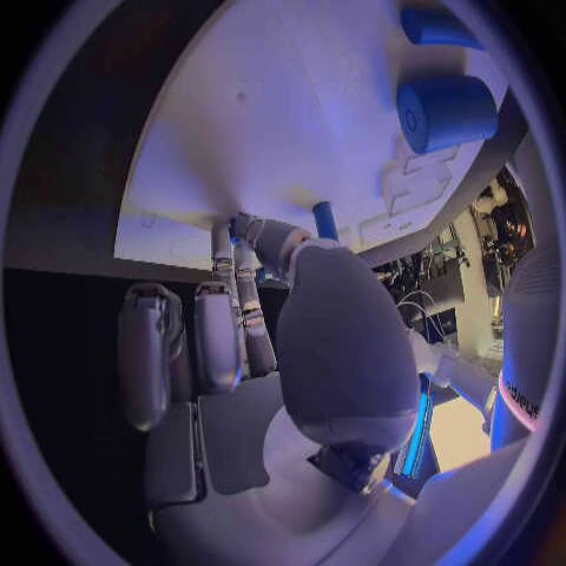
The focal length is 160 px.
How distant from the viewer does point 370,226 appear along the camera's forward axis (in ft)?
0.66

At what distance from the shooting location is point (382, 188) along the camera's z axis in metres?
0.12

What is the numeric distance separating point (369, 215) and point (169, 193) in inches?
8.06

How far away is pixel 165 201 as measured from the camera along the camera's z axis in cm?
8.8

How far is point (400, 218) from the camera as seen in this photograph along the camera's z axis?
0.18 m

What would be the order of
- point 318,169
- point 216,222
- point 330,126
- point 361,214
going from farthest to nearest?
point 361,214
point 216,222
point 318,169
point 330,126

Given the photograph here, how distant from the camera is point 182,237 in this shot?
140mm

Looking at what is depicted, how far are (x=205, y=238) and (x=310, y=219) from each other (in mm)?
111

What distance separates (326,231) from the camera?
0.12 metres

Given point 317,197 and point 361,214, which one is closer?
point 317,197

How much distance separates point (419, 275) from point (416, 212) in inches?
30.29

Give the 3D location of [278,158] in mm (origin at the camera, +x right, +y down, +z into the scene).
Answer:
(0, -58, 82)

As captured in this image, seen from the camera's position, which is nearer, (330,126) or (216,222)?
(330,126)

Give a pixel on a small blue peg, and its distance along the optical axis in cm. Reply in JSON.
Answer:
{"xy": [324, 219], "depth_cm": 12.0}

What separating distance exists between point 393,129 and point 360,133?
2.3 centimetres

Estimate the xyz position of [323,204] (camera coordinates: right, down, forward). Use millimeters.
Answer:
(36, -51, 122)

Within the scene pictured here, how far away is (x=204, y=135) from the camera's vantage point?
5.8 centimetres

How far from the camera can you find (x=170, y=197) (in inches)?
3.43
